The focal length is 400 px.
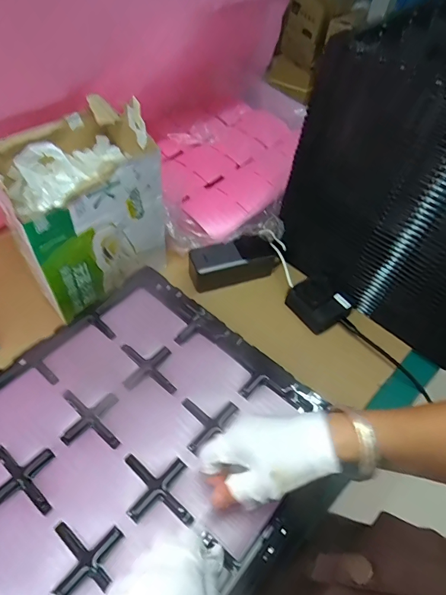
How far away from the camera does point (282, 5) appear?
810 mm

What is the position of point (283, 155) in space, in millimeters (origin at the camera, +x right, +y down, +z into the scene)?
(114, -268, 766)

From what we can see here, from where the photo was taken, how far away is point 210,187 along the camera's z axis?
71.0cm

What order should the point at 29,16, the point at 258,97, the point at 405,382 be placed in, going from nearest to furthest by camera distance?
the point at 405,382 → the point at 29,16 → the point at 258,97

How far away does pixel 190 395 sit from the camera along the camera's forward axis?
460mm

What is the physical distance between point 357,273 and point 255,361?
10.37 inches

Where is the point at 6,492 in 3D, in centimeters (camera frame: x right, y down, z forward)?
(-20.9, 18.8, 39.0)

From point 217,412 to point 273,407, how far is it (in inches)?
2.52

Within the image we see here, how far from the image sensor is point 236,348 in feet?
1.631

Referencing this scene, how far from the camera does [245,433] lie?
365 millimetres

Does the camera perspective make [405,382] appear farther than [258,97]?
No

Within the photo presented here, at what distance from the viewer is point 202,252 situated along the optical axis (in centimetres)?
62.7

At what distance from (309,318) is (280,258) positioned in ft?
0.386

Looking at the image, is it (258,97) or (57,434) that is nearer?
(57,434)

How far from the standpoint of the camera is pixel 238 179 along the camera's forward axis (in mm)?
725

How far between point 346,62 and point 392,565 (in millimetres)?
466

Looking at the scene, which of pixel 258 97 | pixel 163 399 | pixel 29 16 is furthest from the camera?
pixel 258 97

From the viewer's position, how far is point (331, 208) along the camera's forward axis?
595 mm

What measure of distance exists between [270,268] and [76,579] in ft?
1.539

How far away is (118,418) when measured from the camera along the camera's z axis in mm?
440

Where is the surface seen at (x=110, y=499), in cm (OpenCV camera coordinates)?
(-10.9, 19.6, 39.2)

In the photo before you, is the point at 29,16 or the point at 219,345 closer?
the point at 219,345

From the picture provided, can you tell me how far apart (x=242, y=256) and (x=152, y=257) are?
0.140m
